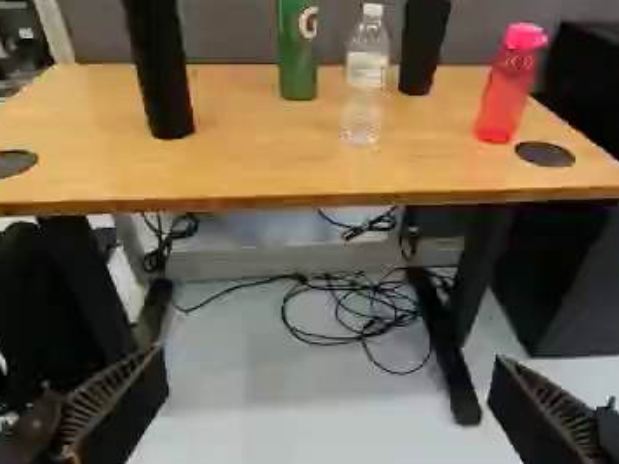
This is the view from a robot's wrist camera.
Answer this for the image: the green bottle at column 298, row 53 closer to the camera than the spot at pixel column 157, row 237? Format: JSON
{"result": true}
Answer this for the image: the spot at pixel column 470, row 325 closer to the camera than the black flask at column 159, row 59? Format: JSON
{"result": false}
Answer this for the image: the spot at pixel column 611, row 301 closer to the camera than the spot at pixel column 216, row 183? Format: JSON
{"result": false}
